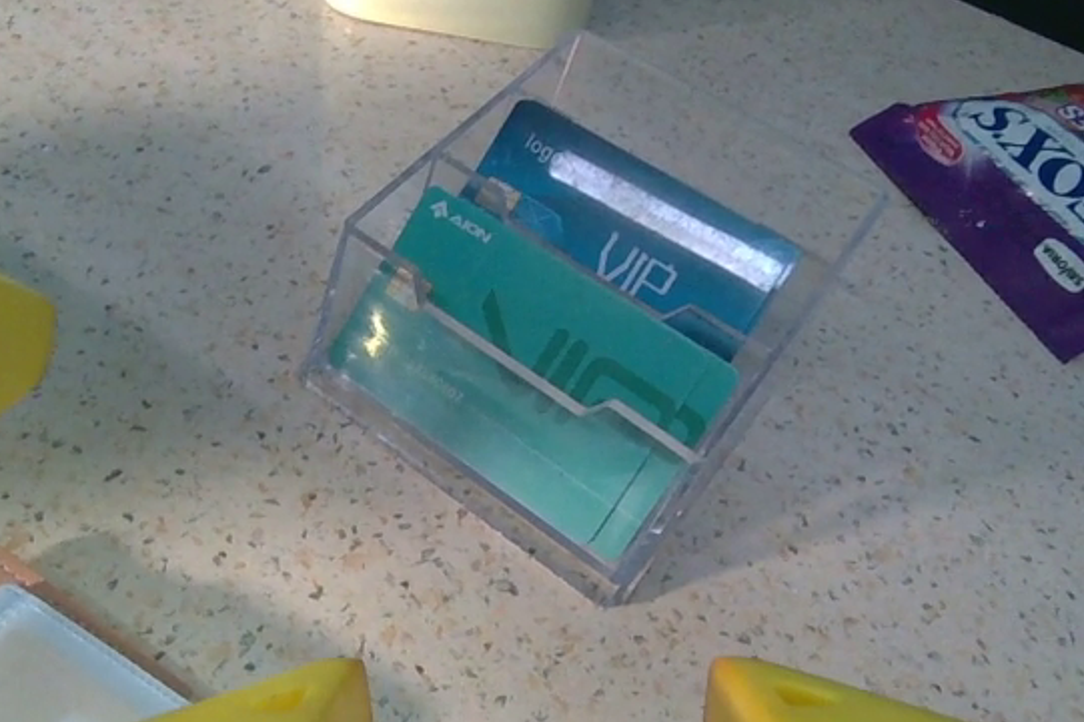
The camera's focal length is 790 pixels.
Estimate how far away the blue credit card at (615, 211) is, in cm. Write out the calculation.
Physical size ~ 8.6 cm
Edge pixels: (495, 136), (766, 306)
Size in the image = sqrt((766 - 495)**2 + (306 - 136)**2) = 320 px
Distance = focal length * physical size / size in the image = 790 * 8.6 / 320 = 21.2 cm
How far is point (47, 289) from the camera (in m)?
0.22
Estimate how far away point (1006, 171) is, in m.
0.31
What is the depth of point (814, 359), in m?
0.26
